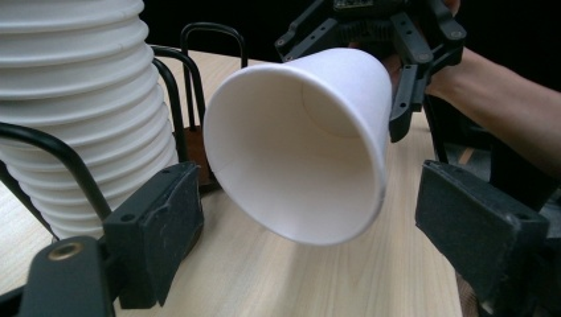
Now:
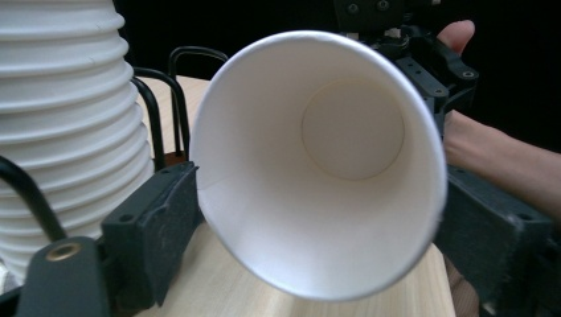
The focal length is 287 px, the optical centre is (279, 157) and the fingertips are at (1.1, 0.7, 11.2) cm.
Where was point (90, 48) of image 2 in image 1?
[118, 33]
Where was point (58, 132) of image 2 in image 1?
[95, 113]
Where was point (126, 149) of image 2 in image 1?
[151, 127]
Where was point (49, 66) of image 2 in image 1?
[85, 53]
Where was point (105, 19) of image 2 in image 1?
[128, 4]
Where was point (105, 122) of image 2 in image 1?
[133, 102]
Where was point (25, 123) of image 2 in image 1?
[68, 105]
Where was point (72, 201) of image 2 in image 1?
[109, 174]
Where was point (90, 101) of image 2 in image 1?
[120, 83]
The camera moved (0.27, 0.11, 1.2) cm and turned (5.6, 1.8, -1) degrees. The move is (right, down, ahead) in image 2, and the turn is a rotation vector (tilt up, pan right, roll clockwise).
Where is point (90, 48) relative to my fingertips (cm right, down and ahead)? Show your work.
In image 1: (118, 33)
Lens distortion: small
With the camera's turn undone = (118, 33) rotated by (-5.6, -1.8, 1) degrees = (114, 60)
Shift in x = 114 - 90 = 24 px
Pixels from centre = 114 - 279 = -165 px
Depth = (focal length * move right - pixels from centre * move ahead) / shift = (287 * 0.27 - (-165) * 1.2) / 24 = (77.49 - (-198)) / 24 = 275.49 / 24 = 11.5 cm
Right of the camera = (x - centre x) * depth / focal length = (90 - 279) * 11.5 / 287 = -7.6 cm
Down from the camera = (y - centre y) * depth / focal length = (48 - 157) * 11.5 / 287 = -4.4 cm
From the fingertips = (right, down, depth) - fingertips = (-7.6, -4.4, 11.5) - (1.1, 0.7, 11.2) = (-8.7, -5.1, 0.3) cm
Would the fingertips close on that exact spot? no
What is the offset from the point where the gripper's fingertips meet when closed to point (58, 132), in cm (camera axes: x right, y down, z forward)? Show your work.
In image 1: (95, 113)
Lens distortion: small
With the camera's turn undone = (95, 113) rotated by (-5.6, -1.8, 1) degrees = (85, 137)
Shift in x = 85 - 58 = 27 px
Pixels from centre = 85 - 279 = -194 px
Depth = (focal length * move right - pixels from centre * move ahead) / shift = (287 * 0.27 - (-194) * 1.2) / 27 = (77.49 - (-232.8)) / 27 = 310.29 / 27 = 11.5 cm
Right of the camera = (x - centre x) * depth / focal length = (58 - 279) * 11.5 / 287 = -8.9 cm
Down from the camera = (y - centre y) * depth / focal length = (132 - 157) * 11.5 / 287 = -1.0 cm
From the fingertips = (right, down, depth) - fingertips = (-8.9, -1.0, 11.5) - (1.1, 0.7, 11.2) = (-10.0, -1.7, 0.3) cm
Would the fingertips close on that exact spot? no
